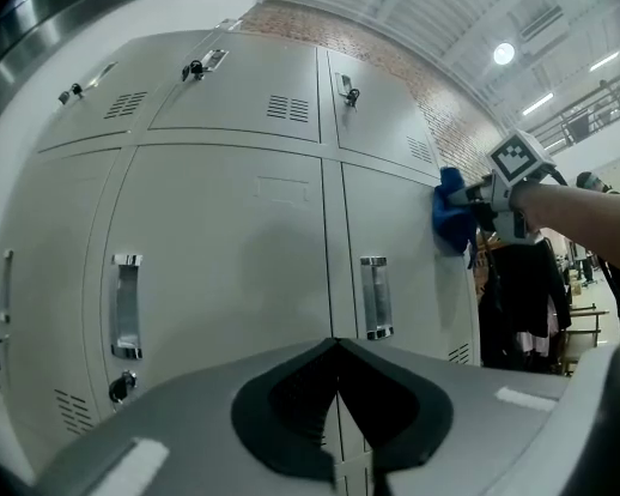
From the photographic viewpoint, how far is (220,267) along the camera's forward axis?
7.19 inches

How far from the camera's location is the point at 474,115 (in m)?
2.124

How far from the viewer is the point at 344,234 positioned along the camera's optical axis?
0.228 metres

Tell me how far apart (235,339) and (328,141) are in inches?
11.61

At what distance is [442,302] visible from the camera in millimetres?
242

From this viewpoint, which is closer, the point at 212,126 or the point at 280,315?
the point at 280,315

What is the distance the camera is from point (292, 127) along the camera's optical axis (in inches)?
9.95

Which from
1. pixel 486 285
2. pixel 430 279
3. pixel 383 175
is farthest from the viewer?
pixel 486 285

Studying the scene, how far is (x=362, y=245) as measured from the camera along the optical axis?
0.755ft

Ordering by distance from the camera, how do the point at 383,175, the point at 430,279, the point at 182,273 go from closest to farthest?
1. the point at 182,273
2. the point at 430,279
3. the point at 383,175

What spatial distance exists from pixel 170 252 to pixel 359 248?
0.220 metres

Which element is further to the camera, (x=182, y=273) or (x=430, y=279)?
(x=430, y=279)

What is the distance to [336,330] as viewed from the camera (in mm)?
194

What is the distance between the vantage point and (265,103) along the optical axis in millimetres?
253

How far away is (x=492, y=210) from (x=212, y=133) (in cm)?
41.9

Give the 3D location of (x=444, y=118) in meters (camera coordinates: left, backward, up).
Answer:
(-1.711, -1.697, 1.776)

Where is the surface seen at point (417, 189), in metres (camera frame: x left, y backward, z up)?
(-0.196, -0.292, 0.111)

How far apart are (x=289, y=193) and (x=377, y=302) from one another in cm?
17.9

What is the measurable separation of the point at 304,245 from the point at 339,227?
0.053m

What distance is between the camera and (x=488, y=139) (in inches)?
79.65

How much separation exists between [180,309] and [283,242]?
0.129 metres

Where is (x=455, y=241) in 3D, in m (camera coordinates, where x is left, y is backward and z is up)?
(-0.273, -0.275, 0.014)
